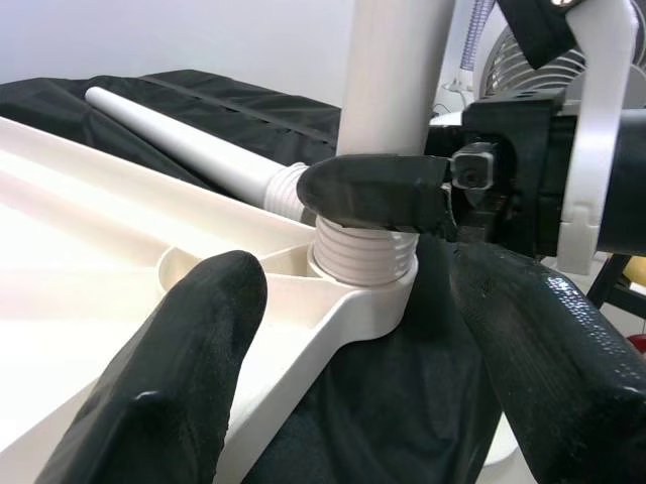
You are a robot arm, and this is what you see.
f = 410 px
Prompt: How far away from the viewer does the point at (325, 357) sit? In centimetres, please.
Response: 17.5 cm.

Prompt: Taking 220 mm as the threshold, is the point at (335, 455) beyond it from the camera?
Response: No.

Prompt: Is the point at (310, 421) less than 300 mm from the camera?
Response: Yes.

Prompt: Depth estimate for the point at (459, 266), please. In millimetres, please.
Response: 97 mm.

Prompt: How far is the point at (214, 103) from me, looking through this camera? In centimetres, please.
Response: 47.8 cm.

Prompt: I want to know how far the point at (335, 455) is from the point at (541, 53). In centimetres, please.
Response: 15.0 cm.

